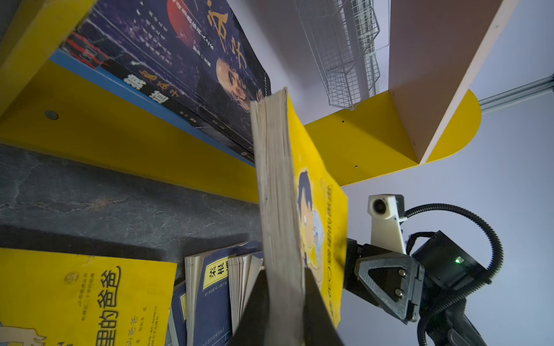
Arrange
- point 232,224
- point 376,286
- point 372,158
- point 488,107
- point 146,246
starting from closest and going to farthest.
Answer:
point 376,286 → point 146,246 → point 232,224 → point 372,158 → point 488,107

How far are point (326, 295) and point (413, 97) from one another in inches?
13.91

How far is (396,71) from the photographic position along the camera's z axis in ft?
1.290

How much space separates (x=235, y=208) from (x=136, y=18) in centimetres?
36.8

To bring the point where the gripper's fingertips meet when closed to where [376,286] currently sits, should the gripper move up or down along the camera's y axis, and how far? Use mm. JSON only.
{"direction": "down", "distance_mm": 68}

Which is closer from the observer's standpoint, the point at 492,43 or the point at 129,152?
the point at 492,43

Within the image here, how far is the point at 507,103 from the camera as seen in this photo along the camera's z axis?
71.6 cm

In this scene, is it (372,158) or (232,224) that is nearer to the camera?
(232,224)

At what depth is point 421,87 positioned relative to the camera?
29.8 centimetres

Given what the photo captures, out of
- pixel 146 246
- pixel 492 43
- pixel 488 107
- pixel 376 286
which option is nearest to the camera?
pixel 492 43

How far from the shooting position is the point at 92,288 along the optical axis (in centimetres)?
18.0

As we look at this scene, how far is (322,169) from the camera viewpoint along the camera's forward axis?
15.0 centimetres

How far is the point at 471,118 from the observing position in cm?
41.3

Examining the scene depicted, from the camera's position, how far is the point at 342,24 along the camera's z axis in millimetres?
455

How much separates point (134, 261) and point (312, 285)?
0.747 feet

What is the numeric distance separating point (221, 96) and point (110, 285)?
0.207m

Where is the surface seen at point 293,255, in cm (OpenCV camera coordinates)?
(0.5, 3.1, 7.7)

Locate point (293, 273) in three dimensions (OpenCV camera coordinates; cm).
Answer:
(0.5, 3.7, 7.5)

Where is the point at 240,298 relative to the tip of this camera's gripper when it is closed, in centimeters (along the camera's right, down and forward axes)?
(-6.7, 15.1, 23.4)

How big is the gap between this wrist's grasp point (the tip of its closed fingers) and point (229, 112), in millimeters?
164

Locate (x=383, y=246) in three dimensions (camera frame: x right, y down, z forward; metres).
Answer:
(0.145, 0.100, 0.274)

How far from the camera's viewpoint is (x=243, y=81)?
24.5 cm

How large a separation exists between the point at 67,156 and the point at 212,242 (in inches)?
9.19

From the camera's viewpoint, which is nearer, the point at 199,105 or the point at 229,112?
the point at 199,105

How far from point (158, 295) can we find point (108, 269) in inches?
2.58

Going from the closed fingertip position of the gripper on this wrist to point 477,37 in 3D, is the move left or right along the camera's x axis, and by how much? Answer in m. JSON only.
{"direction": "right", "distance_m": 0.163}

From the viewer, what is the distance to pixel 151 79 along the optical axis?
141mm
